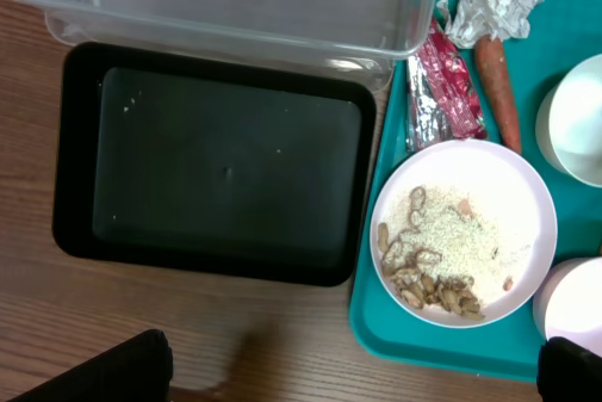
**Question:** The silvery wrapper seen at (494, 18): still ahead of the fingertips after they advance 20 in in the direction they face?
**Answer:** no

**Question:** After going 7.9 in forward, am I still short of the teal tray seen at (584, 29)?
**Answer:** yes

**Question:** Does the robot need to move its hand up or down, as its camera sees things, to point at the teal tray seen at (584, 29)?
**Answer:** up

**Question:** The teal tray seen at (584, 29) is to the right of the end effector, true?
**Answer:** yes

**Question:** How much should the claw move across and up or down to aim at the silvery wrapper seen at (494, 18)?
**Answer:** right: 4.9 in, up: 3.1 in

